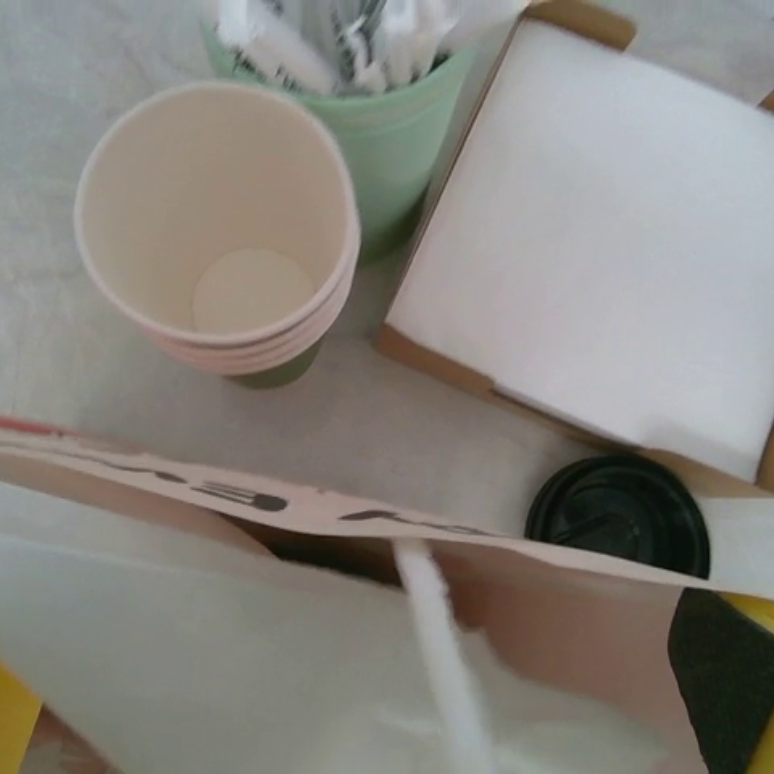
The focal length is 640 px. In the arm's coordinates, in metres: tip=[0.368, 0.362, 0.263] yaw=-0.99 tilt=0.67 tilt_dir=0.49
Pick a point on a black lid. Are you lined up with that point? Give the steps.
Black lid: at (616, 513)
Where the gripper would land if lowered vertically: (329, 555)
Offset right in the image ≈ 0.146 m
Offset up in the image ≈ 0.020 m
Image right, in the arm's axes = (cos(yaw), sin(yaw)) = (cos(-0.99), sin(-0.99)) = (0.549, -0.836)
Image up, in the arm's axes = (-sin(yaw), cos(yaw)) = (0.836, 0.549)
Move = offset right × image right + offset up × image up = 0.146 × (0.549, -0.836) + 0.020 × (0.836, 0.549) = (0.097, -0.111) m
Target = tip + move = (0.368, 0.362) + (0.097, -0.111) = (0.465, 0.251) m
Length of the move = √(0.097² + (-0.111)²) = 0.147 m
Lined up (within 0.02 m)? 0.147 ≥ 0.02, so no
